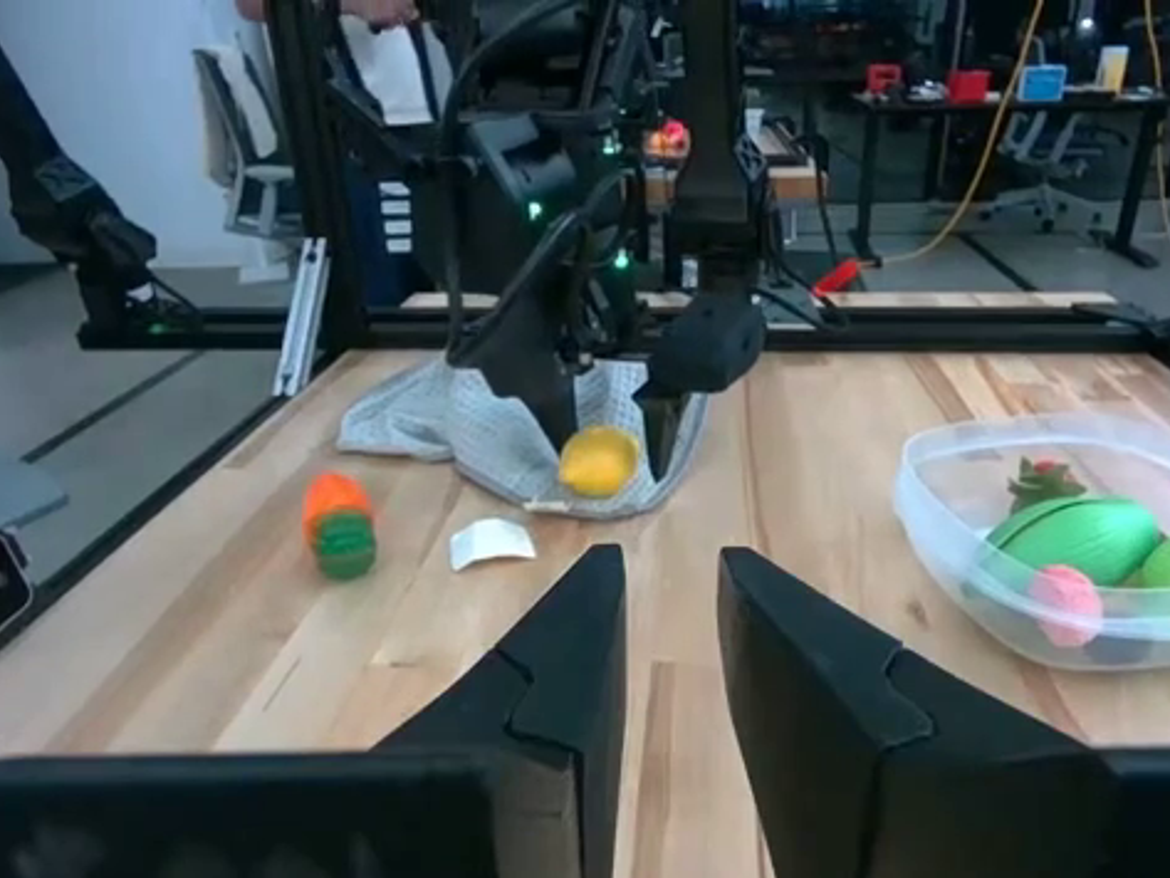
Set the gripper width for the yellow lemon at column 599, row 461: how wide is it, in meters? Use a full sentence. The yellow lemon at column 599, row 461 measures 0.047m across.
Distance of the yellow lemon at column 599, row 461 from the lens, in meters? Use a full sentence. From where the picture was taken, the yellow lemon at column 599, row 461 is about 0.486m away.
